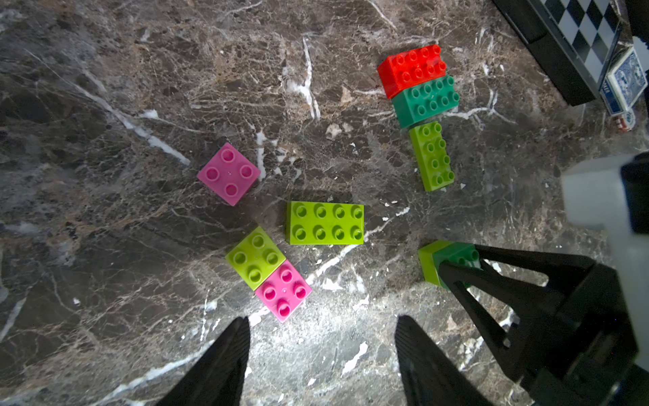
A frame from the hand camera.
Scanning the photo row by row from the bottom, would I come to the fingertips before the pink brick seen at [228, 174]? Yes.
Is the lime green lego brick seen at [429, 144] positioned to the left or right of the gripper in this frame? Right.
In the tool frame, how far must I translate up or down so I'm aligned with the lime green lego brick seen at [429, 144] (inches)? Up: 1.1 inches.
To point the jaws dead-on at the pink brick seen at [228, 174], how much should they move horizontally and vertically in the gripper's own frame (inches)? Left: 2.5 inches, up: 1.1 inches.
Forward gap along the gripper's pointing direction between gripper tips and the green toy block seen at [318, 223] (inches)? About 3.6 inches.
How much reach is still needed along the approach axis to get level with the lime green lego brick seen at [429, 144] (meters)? About 0.167 meters.
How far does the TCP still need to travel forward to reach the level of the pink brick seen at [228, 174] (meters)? About 0.090 meters.
